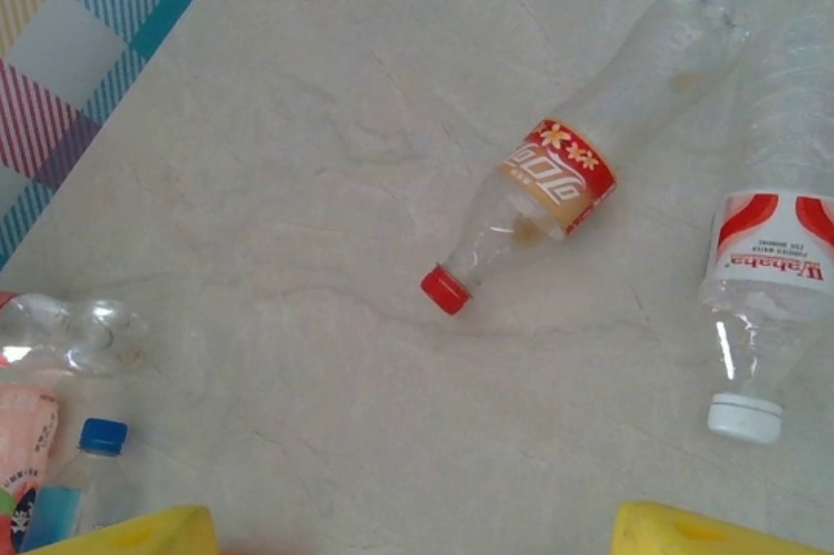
(1) Along the image's horizontal, which way should someone push the red cap located at (442, 286) to move it toward the white-capped bottle located at (773, 283), left or right?
Solution: right
(2) If someone blew on the white-capped bottle located at (773, 283) from the side facing away from the middle of the photo, which way would it drift in the image, left or right?
Solution: left
